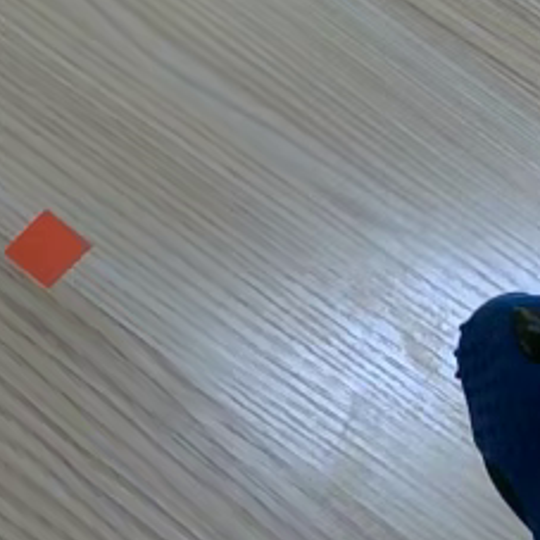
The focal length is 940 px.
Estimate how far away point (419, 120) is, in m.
0.334
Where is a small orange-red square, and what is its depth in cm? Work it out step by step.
Position in the image: (48, 246)
Edge pixels: (26, 227), (68, 269)
Apparent size = √((68 - 26)² + (269 - 227)²) = 59 px
True size ≈ 1.9 cm
Distance = focal length · true size / apparent size = 940 · 1.9 / 59 = 30.3 cm
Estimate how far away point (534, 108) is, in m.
0.342
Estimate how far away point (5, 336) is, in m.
0.288
